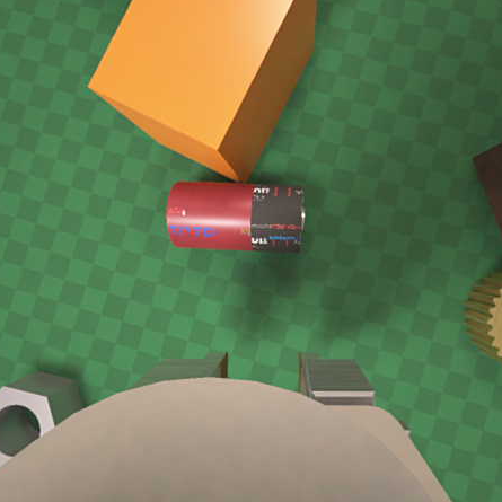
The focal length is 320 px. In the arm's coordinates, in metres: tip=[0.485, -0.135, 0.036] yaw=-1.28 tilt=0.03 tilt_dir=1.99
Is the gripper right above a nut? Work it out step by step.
Nut: at (12, 422)
Spot straight below the gripper: (269, 347)
Gap right in the picture ≈ -0.133 m
Gap up in the picture ≈ -0.037 m
Picture right, in the arm's axes = (cos(yaw), sin(yaw)) = (cos(-1.28), sin(-1.28)) = (0.287, -0.958)
Picture up, in the arm's axes = (-sin(yaw), cos(yaw)) = (0.958, 0.287)
Move = gap right · picture right + gap up · picture up = -0.133 · (0.287, -0.958) + (-0.037) · (0.958, 0.287) = (-0.074, 0.117) m
New position = tip + move = (0.485, -0.135) + (-0.074, 0.117) = (0.411, -0.018) m
Distance to move = √((-0.074)² + 0.117²) = 0.138 m
Lined up (within 0.02 m)? 0.138 ≥ 0.02, so no
